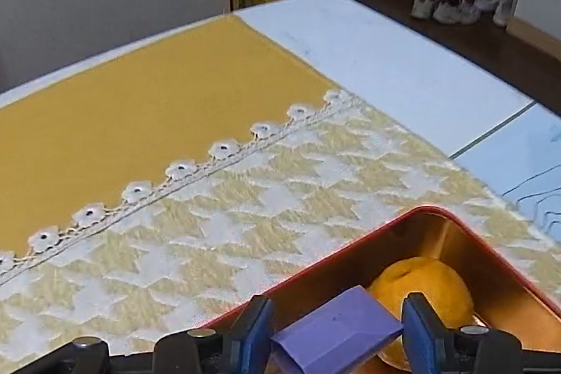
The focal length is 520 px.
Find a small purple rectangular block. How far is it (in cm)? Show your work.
Position in the image: (352, 326)
Edges: (285, 373), (380, 304)
Size in pixels = sqrt((380 - 285)^2 + (373 - 304)^2) = 117 px
True size ≈ 3.4 cm
Distance from the camera = focal length * true size / size in pixels = 520 * 3.4 / 117 = 15.1 cm
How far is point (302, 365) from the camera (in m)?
0.135
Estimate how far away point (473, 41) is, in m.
1.993
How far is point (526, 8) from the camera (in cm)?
195.4
